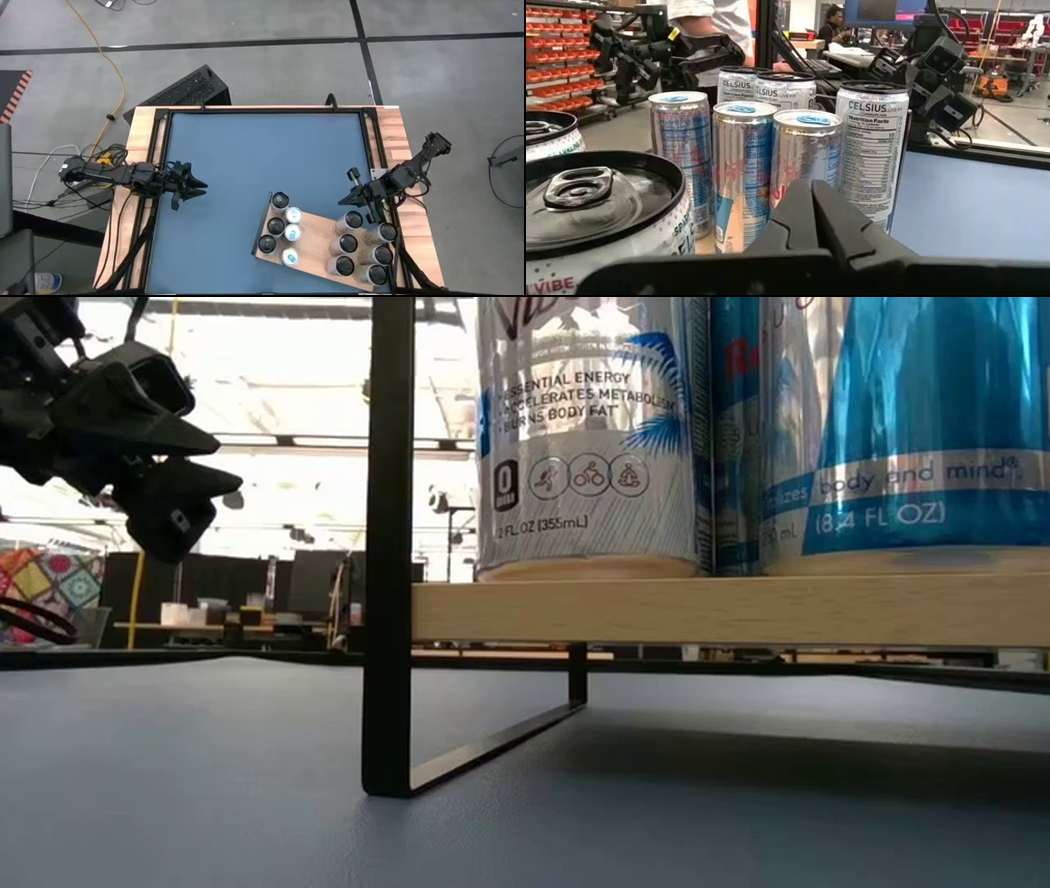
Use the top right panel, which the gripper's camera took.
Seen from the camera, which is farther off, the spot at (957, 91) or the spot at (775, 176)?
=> In this photo, of the spot at (957, 91) and the spot at (775, 176), the more distant one is the spot at (957, 91).
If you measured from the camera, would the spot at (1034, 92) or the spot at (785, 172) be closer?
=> Depth-wise, of the spot at (1034, 92) and the spot at (785, 172), the nearer is the spot at (785, 172).
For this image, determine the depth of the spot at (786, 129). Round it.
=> Looking through the camera, the spot at (786, 129) is about 24 centimeters away.
